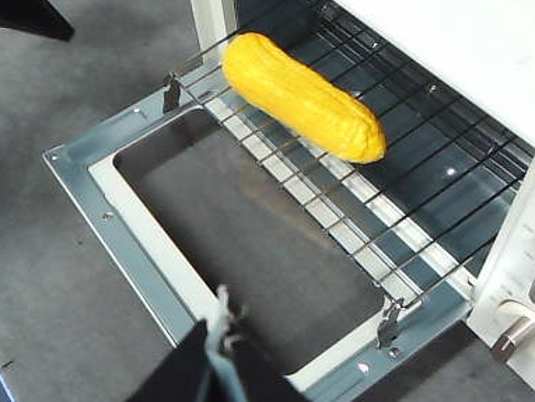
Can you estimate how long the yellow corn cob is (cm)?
It's about 12.8 centimetres long.

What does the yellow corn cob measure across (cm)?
Somewhere near 3.9 centimetres.

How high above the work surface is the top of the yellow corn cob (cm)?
It reaches 12.1 centimetres.

